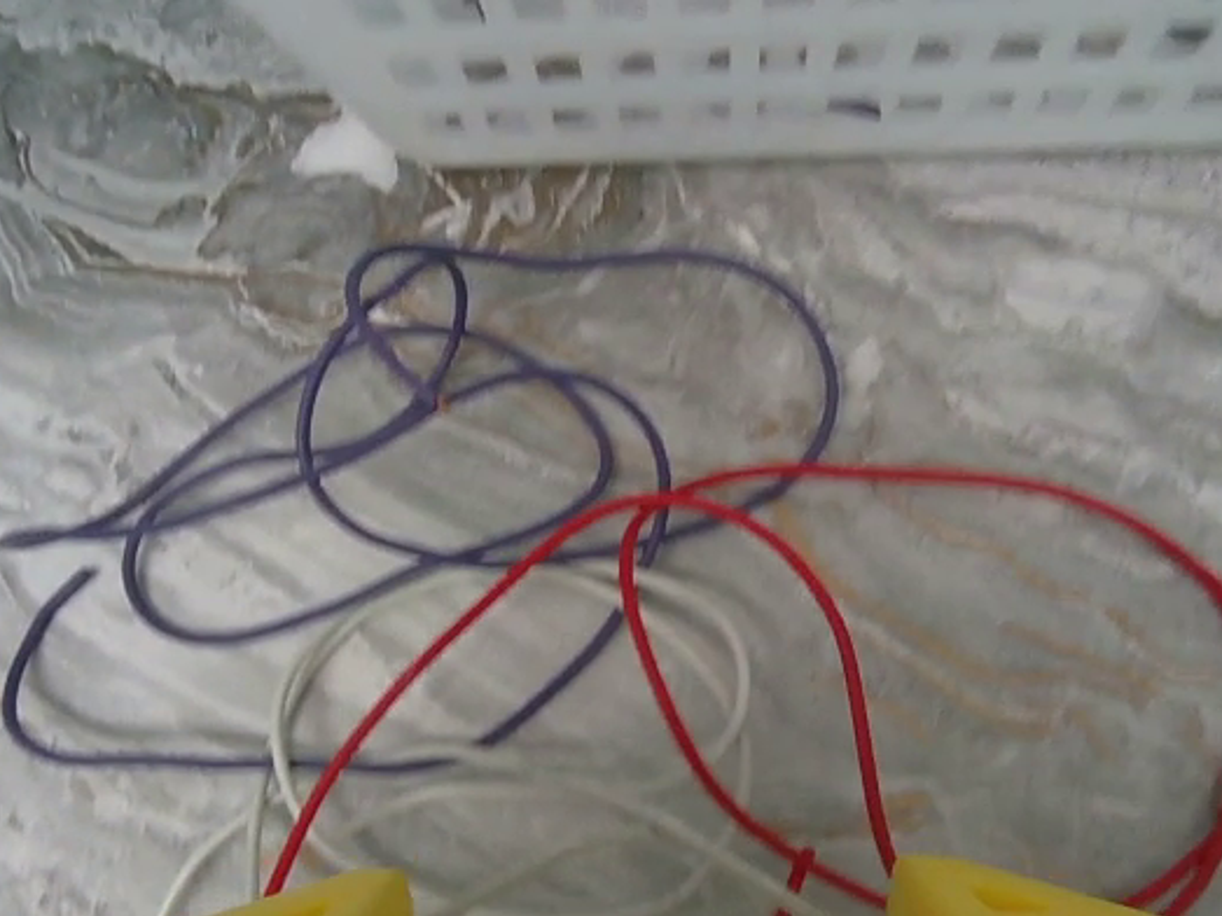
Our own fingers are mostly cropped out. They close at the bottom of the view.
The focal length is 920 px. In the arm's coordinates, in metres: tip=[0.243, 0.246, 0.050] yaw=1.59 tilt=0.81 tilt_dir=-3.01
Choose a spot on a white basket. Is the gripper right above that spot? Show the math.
White basket: at (463, 82)
Going straight down, the gripper lands at: (678, 906)
Gap right in the picture ≈ -0.025 m
Gap up in the picture ≈ 0.109 m
Picture right, in the arm's axes = (cos(yaw), sin(yaw)) = (cos(1.59), sin(1.59)) = (-0.019, 1.000)
Picture up, in the arm's axes = (-sin(yaw), cos(yaw)) = (-1.000, -0.019)
Move = gap right · picture right + gap up · picture up = -0.025 · (-0.019, 1.000) + 0.109 · (-1.000, -0.019) = (-0.109, -0.027) m
New position = tip + move = (0.243, 0.246) + (-0.109, -0.027) = (0.134, 0.219) m
Length of the move = √((-0.109)² + (-0.027)²) = 0.112 m
Lined up (within 0.02 m)? 0.112 ≥ 0.02, so no
